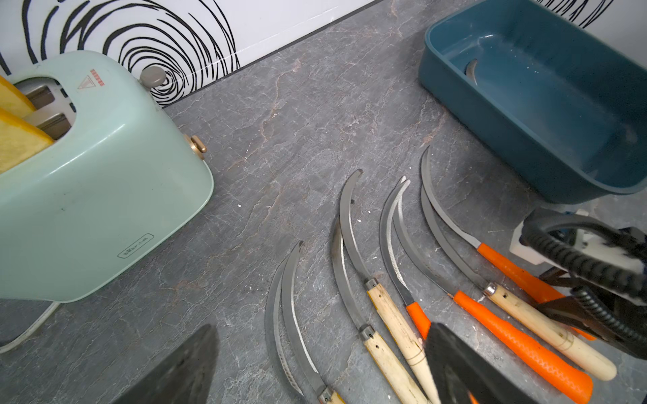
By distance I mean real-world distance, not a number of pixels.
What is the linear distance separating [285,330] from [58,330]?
0.273 metres

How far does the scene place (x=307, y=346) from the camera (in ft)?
0.875

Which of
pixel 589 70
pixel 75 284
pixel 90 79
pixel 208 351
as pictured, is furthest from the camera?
pixel 589 70

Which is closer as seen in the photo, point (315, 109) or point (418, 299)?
point (418, 299)

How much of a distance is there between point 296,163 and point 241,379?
0.272m

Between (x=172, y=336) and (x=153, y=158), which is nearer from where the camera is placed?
(x=153, y=158)

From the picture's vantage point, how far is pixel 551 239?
0.661ft

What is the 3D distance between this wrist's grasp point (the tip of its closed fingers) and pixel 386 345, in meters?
0.201

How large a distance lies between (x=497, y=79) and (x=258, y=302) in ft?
1.810

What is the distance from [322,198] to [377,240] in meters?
0.098

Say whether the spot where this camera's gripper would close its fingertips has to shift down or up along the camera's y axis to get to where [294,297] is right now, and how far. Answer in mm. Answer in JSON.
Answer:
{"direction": "down", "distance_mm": 61}

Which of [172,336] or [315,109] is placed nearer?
[172,336]

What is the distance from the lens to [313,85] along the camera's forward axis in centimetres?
42.6

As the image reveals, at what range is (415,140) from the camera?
38.0 centimetres

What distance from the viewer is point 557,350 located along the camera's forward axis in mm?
267

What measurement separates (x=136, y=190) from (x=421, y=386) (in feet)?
1.147

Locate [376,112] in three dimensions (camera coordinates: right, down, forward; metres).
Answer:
(0.099, -0.152, 0.402)

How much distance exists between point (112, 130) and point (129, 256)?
6.00 inches

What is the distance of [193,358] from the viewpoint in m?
0.075

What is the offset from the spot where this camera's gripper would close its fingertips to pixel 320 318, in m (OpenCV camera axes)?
(-0.001, 0.082, 0.183)

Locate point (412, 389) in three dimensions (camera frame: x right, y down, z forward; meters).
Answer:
(0.095, 0.180, 0.235)

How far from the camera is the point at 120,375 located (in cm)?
25.5

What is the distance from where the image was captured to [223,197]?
0.338 meters

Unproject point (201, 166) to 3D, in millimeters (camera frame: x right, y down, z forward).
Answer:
(-159, -46, 299)

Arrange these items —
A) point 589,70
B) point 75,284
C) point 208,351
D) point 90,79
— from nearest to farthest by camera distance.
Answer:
1. point 208,351
2. point 90,79
3. point 75,284
4. point 589,70

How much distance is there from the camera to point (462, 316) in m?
0.281

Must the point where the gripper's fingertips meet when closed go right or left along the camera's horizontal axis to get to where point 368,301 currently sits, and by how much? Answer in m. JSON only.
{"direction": "right", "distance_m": 0.059}
